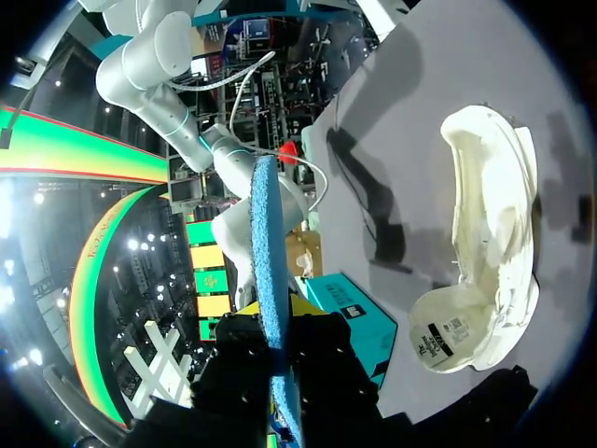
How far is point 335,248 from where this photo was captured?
0.768 meters

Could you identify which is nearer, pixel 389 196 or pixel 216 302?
pixel 389 196

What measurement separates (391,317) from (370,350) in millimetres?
93

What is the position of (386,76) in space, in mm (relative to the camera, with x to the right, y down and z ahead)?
(187, -291, 275)

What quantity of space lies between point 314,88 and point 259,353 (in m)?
3.126

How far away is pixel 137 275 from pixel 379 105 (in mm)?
6356

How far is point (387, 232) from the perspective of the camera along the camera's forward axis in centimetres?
40.1

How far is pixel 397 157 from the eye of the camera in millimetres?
323

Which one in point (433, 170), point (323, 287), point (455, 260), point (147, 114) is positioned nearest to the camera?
point (455, 260)

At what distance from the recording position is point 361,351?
35.9 centimetres

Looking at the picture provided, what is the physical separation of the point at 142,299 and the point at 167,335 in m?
1.348

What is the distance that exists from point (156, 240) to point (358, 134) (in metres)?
6.926

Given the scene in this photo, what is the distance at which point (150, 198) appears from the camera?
4.858 meters

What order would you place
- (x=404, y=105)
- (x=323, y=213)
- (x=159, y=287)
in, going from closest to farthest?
(x=404, y=105), (x=323, y=213), (x=159, y=287)

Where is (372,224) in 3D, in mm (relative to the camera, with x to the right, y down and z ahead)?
(202, 3, 465)

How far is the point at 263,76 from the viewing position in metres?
2.153

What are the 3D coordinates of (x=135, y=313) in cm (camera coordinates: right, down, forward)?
(-433.6, 249.5, 377.5)

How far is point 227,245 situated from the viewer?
12.55 inches

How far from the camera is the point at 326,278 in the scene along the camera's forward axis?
67.6cm

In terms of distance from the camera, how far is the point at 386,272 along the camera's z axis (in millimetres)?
416

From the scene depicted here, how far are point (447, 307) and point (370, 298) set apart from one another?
41.8 cm

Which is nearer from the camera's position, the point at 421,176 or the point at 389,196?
the point at 421,176

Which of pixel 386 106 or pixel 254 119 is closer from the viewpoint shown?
pixel 386 106
